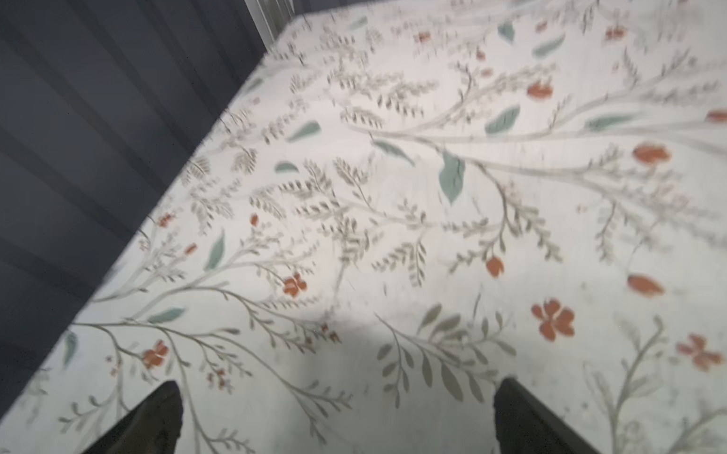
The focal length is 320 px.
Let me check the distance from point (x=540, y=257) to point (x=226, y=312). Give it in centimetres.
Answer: 17.2 cm
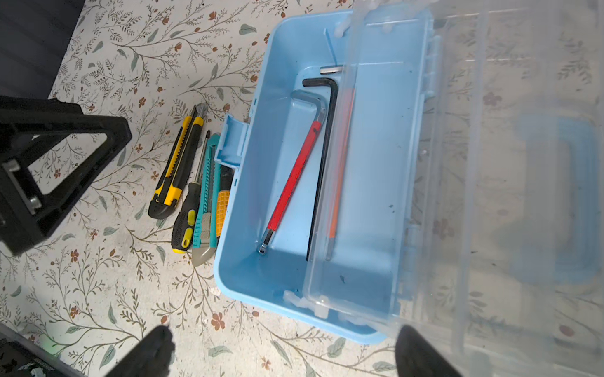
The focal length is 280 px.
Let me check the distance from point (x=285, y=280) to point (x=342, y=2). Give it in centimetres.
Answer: 33.1 cm
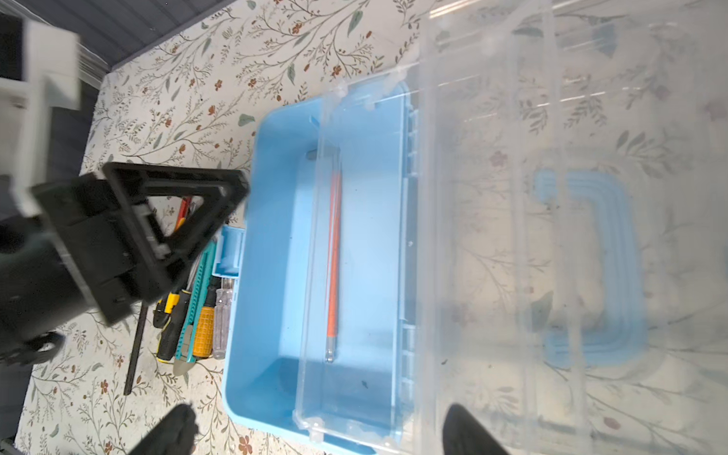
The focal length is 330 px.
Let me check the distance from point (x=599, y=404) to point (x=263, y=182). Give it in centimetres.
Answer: 30.7 cm
